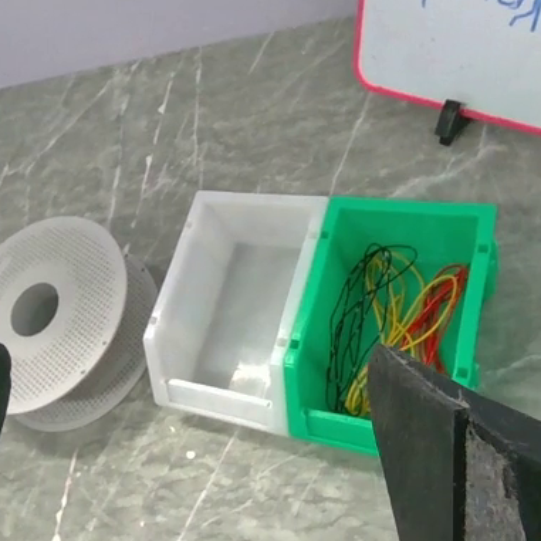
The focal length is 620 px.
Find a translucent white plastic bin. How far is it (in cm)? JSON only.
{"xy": [219, 331], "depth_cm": 56.1}
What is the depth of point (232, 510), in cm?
48.5
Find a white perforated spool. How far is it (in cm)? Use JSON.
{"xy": [60, 257], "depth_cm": 59.0}
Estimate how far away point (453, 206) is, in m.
0.437
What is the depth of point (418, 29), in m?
0.524
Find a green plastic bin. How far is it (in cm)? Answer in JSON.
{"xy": [445, 232], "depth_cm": 45.1}
